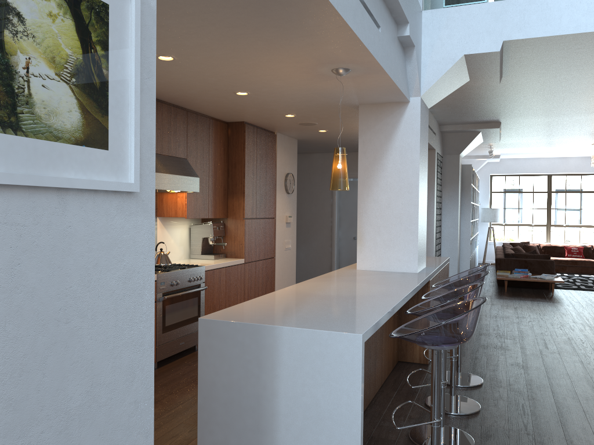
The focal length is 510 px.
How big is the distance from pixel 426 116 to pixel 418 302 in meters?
1.91

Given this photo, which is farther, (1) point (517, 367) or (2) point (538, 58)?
(2) point (538, 58)

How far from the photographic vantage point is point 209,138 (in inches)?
228

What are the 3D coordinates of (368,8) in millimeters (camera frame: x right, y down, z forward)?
(467, -1394, 3356)

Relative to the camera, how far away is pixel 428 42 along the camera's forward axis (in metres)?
4.85

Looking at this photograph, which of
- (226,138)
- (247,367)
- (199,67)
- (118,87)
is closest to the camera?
(118,87)

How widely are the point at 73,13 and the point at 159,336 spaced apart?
3950 mm

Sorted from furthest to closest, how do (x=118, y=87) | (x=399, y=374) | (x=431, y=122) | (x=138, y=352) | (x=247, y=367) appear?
(x=431, y=122), (x=399, y=374), (x=247, y=367), (x=138, y=352), (x=118, y=87)

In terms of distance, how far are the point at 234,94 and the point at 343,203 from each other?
5.63m

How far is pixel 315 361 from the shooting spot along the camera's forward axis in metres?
2.52

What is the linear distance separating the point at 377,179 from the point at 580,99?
3769mm

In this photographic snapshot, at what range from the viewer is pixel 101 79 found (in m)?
1.11

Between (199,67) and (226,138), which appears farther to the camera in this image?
(226,138)

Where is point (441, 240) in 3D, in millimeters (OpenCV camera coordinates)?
(2735, 336, 9760)

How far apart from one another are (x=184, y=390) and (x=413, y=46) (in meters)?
3.49

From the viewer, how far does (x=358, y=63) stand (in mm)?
3672

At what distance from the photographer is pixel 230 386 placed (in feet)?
8.84

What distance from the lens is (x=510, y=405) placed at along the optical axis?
12.6 feet

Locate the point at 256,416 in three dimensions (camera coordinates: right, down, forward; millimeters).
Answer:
(-207, 996, 2641)

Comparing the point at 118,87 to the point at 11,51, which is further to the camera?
the point at 118,87

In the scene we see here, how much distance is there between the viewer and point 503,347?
5.50 m

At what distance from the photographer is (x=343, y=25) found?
9.59ft

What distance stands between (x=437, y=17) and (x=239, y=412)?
3960 millimetres
